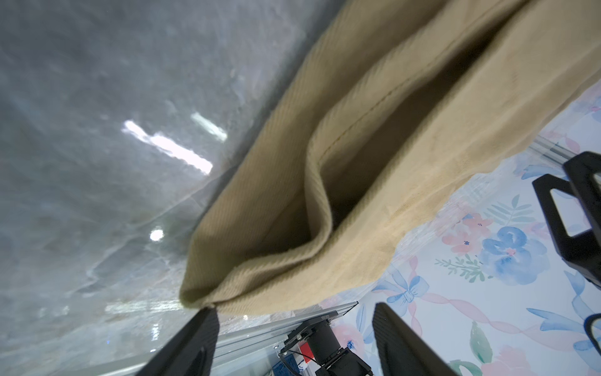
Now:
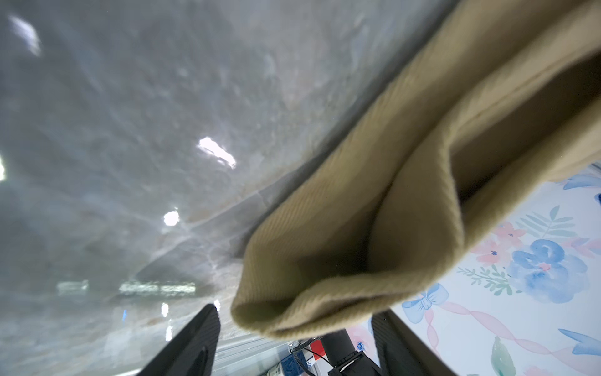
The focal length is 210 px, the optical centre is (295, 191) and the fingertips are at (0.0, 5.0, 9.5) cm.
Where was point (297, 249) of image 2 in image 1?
[238, 242]
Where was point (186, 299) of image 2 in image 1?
[146, 294]
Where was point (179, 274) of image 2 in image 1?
[134, 269]
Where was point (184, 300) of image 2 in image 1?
[145, 295]
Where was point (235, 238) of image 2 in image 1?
[180, 236]
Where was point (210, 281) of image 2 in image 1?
[166, 276]
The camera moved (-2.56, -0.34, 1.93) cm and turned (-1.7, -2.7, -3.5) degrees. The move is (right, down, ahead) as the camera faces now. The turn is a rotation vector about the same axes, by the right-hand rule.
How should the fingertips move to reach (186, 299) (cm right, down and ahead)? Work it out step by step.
Same point in image 1: (146, 294)
Lens distortion: small
Corrected for the turn = (146, 294) rotated by (1.7, 2.7, 3.5) degrees = (157, 275)
Parallax in x = 157 - 186 = -29 px
Pixels from centre = 157 - 295 = -138 px
Depth = (focal length · move right - pixels from centre · move ahead) / parallax = (210 · (-2.56) - (-138) · 1.93) / (-29) = (-537.6 - (-266.34)) / (-29) = -271.26 / (-29) = 9.4 cm
Right of the camera ≈ -4.9 cm
Down from the camera ≈ 4.5 cm
From the fingertips = (right, down, depth) - fingertips = (-4.9, 4.5, 9.4) - (0.0, 5.0, 9.5) = (-4.9, -0.5, -0.1) cm
Would closing now pinch that exact spot? maybe
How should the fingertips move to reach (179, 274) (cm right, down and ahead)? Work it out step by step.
Same point in image 1: (134, 269)
Lens distortion: small
Corrected for the turn = (134, 269) rotated by (1.7, 2.7, 3.5) degrees = (147, 250)
Parallax in x = 147 - 179 = -32 px
Pixels from centre = 147 - 295 = -148 px
Depth = (focal length · move right - pixels from centre · move ahead) / parallax = (210 · (-2.56) - (-148) · 1.93) / (-32) = (-537.6 - (-285.64)) / (-32) = -251.96 / (-32) = 7.9 cm
Right of the camera ≈ -4.4 cm
Down from the camera ≈ 2.9 cm
From the fingertips = (right, down, depth) - fingertips = (-4.4, 2.9, 7.9) - (0.0, 5.0, 9.5) = (-4.4, -2.1, -1.6) cm
Would closing now pinch that exact spot? no
